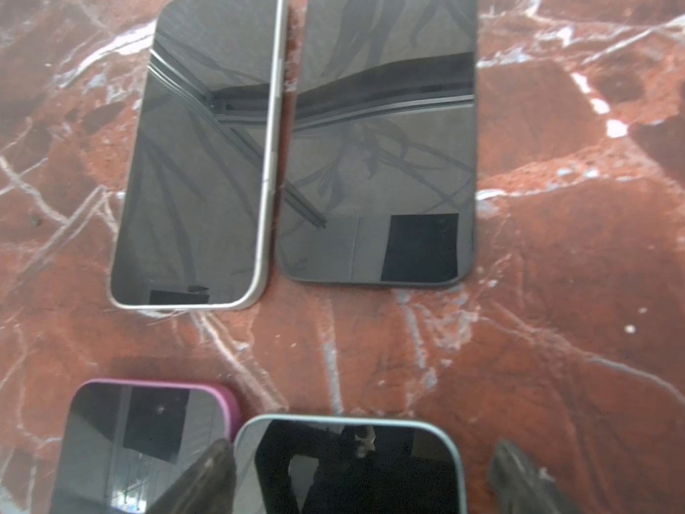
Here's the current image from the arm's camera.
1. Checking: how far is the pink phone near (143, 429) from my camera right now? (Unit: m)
Around 0.121 m
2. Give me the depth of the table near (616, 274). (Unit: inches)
Around 3.8 in
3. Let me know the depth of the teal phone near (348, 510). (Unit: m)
Around 0.096 m
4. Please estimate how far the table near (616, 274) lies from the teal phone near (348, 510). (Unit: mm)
Around 104 mm
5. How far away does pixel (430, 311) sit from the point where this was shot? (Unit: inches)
Around 4.4 in
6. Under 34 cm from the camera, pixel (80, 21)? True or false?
True
